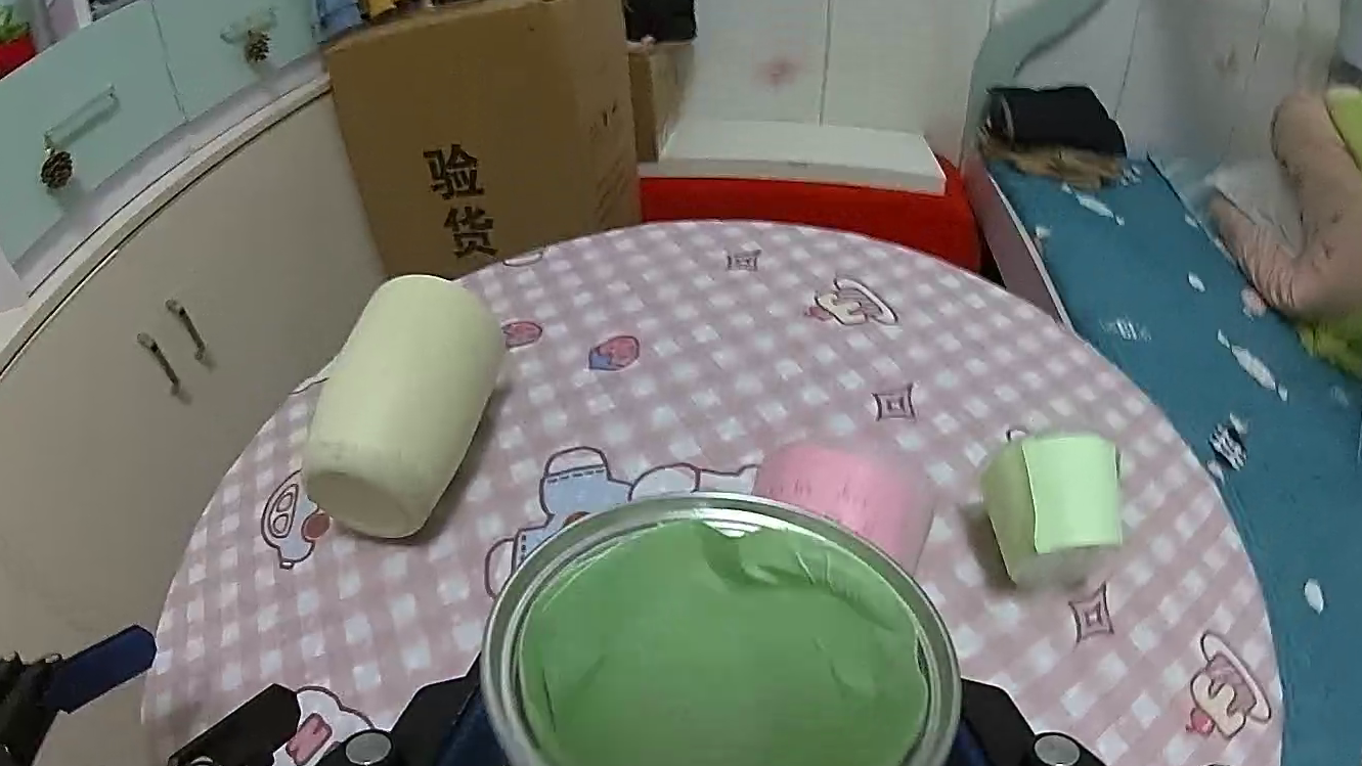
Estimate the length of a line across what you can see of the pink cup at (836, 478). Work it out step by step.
True size ≈ 6.0 cm
Edge pixels: (776, 448), (930, 526)
Size in pixels = √((930 − 776)² + (526 − 448)²) = 173 px
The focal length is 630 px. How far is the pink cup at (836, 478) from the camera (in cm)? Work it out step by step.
Distance = focal length × true size / size in pixels = 630 × 6.0 / 173 = 21.8 cm
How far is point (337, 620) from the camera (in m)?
0.236
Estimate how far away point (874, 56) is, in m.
1.264
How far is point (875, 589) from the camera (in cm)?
9.9
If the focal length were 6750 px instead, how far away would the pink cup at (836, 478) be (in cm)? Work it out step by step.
Distance = focal length × true size / size in pixels = 6750 × 6.0 / 173 = 234.1 cm
